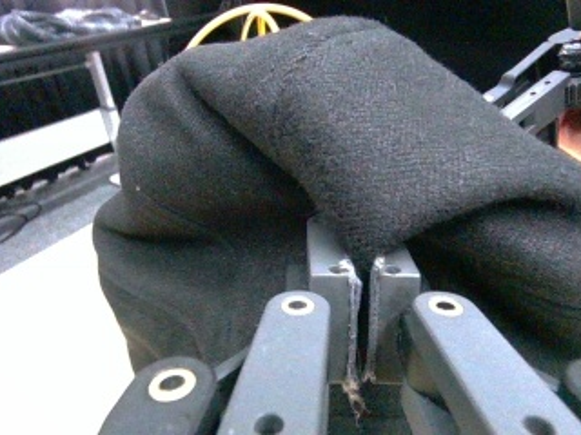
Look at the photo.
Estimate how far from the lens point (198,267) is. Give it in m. Maybe 0.137 m.
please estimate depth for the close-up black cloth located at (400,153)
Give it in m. The camera is 0.082 m from the close-up black cloth located at (400,153).
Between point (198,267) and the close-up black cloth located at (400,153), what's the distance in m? Roughly 0.083 m in a straight line.
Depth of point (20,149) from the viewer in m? 1.599 m.
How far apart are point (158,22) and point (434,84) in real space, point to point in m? Just about 1.392 m.
